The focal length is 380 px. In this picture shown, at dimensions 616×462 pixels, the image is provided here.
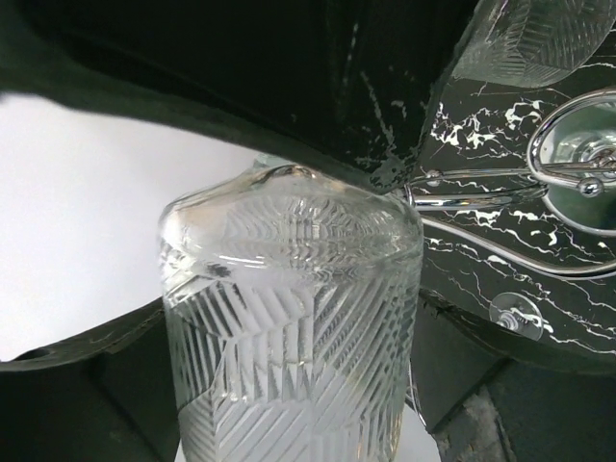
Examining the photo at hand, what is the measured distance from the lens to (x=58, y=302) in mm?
526

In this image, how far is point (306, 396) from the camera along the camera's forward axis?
76 millimetres

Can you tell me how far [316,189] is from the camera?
83 mm

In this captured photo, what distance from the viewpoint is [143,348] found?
8.3 centimetres

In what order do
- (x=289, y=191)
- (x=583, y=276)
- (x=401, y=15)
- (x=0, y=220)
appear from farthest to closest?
(x=0, y=220) > (x=583, y=276) > (x=289, y=191) > (x=401, y=15)

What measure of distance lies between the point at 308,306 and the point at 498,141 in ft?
1.561

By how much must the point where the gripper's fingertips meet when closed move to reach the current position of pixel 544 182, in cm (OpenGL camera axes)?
(26.5, 7.8, -26.8)

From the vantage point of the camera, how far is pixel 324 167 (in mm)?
71

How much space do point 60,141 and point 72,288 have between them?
0.675ft

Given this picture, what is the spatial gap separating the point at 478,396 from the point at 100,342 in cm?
8.0

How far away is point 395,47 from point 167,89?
39 mm

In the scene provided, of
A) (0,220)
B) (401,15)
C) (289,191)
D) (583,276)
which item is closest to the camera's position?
(401,15)

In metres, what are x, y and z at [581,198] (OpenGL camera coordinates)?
(0.287, 0.038, -0.391)

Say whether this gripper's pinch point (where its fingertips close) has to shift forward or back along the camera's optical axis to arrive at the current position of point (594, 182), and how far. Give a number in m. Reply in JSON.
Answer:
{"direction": "forward", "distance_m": 0.221}

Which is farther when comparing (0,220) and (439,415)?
(0,220)

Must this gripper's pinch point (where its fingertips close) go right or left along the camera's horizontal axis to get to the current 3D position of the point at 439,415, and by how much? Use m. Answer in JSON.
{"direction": "right", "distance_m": 0.037}

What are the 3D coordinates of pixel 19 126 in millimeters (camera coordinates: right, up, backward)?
(-342, 127, -438)

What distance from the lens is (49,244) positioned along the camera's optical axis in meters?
0.495

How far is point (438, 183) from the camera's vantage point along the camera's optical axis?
21.68 inches

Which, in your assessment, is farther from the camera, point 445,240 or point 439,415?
point 445,240

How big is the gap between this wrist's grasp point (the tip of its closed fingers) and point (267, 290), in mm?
81

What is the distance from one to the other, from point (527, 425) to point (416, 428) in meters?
0.729

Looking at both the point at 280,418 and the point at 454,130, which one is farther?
the point at 454,130

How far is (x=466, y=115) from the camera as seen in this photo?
0.492 metres

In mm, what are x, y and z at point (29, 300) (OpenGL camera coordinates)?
(-382, -90, -507)

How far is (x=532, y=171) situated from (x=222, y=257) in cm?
45.9

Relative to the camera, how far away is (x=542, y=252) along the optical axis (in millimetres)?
444
